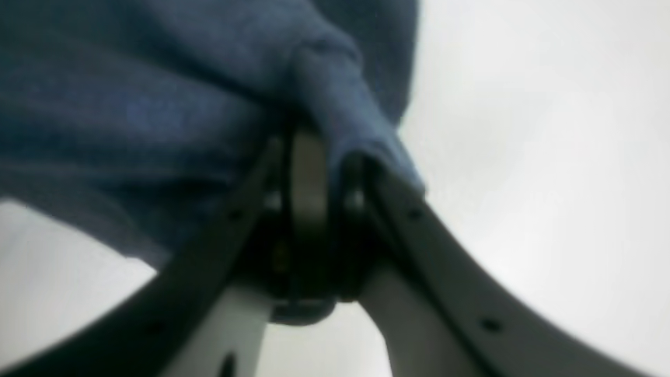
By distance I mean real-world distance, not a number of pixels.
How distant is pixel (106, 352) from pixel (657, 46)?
It's about 37.3 cm.
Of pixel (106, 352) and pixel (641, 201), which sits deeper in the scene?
Farther: pixel (641, 201)
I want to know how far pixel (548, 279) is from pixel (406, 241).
It comes to 24.5 cm.
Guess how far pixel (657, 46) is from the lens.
Its depth is about 29.7 cm.
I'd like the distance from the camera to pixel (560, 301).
It's roughly 28.1 cm from the lens.
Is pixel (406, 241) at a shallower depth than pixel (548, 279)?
yep
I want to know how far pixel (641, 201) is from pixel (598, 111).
My estimate is 6.8 cm.
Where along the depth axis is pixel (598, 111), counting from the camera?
That's 29.0 cm.
